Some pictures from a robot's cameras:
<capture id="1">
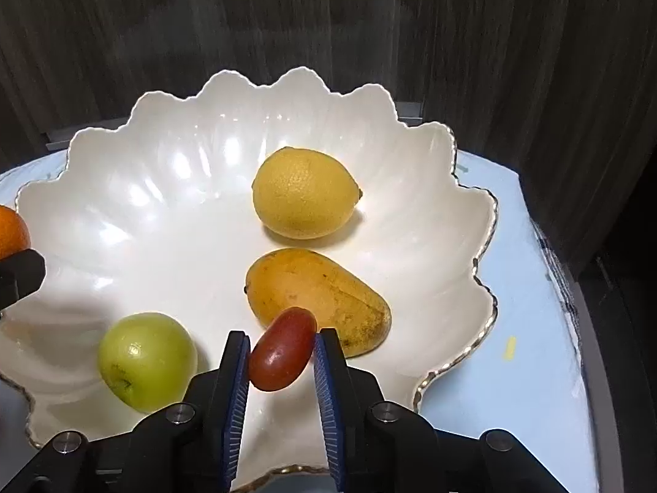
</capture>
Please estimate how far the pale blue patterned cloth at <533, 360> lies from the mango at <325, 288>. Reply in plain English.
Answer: About 12.4 centimeters, straight-line.
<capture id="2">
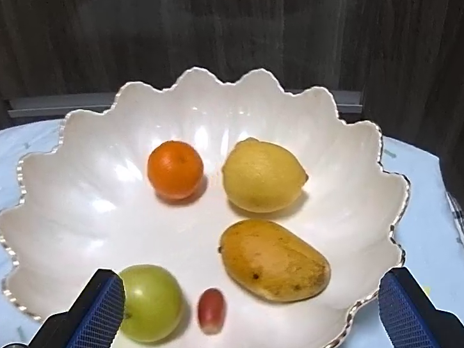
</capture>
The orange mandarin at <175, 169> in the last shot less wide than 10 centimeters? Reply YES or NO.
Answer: YES
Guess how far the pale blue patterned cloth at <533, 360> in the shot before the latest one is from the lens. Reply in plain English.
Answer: Depth: 16.5 centimeters.
